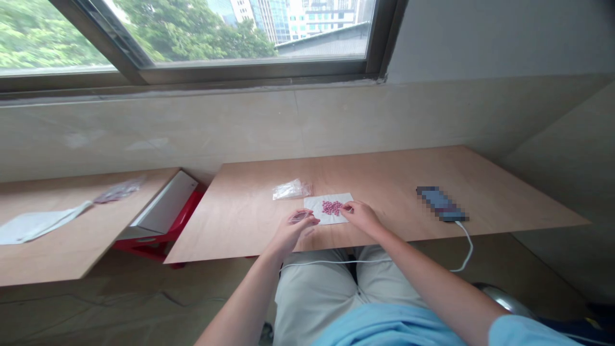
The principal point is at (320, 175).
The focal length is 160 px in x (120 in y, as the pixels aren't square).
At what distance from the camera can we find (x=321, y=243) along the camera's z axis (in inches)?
17.20

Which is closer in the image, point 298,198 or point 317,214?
point 317,214

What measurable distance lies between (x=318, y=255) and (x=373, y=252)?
0.534ft

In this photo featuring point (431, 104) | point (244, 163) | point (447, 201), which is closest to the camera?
point (447, 201)

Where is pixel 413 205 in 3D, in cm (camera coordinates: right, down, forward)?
(30.9, 13.4, 51.9)

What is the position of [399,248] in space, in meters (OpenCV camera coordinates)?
(0.170, 0.209, 0.339)

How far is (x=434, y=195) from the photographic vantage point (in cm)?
51.9

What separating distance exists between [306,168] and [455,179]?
598mm

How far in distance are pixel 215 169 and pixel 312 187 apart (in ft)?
1.684

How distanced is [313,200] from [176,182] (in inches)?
24.33

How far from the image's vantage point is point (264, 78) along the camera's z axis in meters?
0.488

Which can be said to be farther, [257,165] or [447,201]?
[257,165]

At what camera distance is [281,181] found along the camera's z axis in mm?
649

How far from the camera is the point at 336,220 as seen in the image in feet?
1.599

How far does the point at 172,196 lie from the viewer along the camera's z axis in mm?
640

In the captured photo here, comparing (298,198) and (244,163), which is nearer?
(298,198)

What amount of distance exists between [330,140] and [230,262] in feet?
3.247

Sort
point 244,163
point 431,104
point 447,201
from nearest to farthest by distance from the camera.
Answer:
point 447,201
point 431,104
point 244,163

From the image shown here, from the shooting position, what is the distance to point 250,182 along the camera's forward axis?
0.652 metres

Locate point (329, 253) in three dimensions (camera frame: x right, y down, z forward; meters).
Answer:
(0.027, 0.319, 0.478)

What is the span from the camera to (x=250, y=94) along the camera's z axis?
1.693 feet

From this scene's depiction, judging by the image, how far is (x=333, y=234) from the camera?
455mm

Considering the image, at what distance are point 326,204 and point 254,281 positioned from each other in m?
0.312
